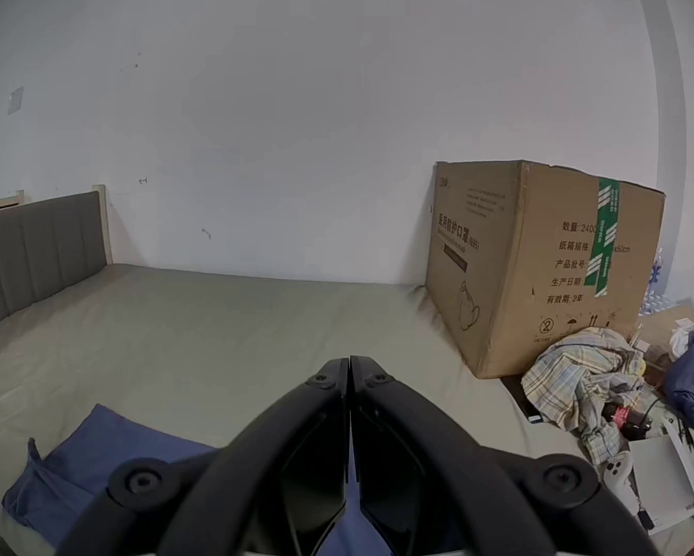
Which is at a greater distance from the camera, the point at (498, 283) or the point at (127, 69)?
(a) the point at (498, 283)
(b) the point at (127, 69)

(b)

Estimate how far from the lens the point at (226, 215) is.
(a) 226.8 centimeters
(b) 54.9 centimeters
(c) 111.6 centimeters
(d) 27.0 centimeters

(c)

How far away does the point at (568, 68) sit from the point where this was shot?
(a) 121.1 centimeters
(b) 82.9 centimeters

(b)

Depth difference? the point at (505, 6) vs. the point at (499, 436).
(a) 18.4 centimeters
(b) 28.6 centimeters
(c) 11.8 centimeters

(b)

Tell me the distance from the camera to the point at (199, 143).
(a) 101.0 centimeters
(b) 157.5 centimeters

(a)

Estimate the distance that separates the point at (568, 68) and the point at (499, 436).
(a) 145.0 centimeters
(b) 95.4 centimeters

(a)

